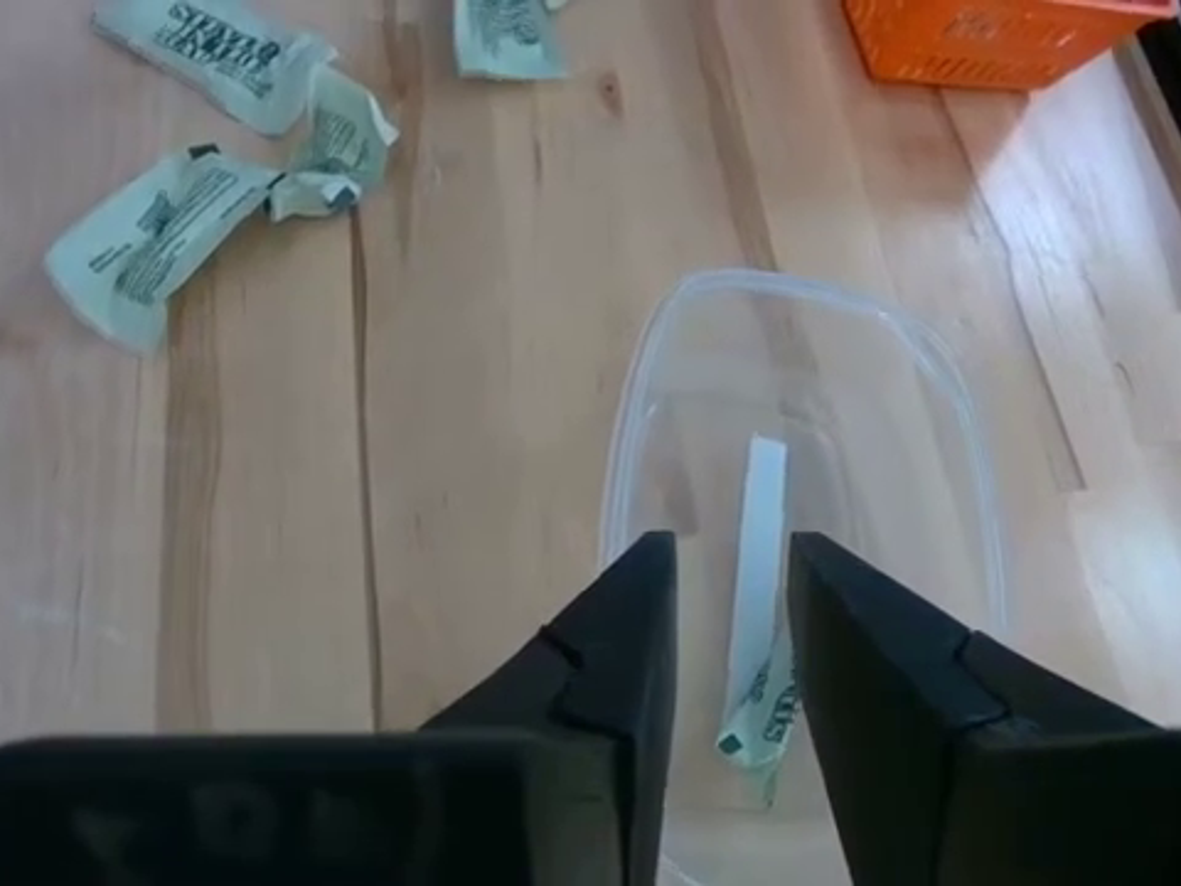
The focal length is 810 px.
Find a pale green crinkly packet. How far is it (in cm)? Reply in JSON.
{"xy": [134, 247], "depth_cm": 19.8}
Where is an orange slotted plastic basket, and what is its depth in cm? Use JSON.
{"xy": [992, 45], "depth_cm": 29.7}
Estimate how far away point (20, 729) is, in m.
0.162
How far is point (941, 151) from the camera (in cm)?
31.2
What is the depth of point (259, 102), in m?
0.226
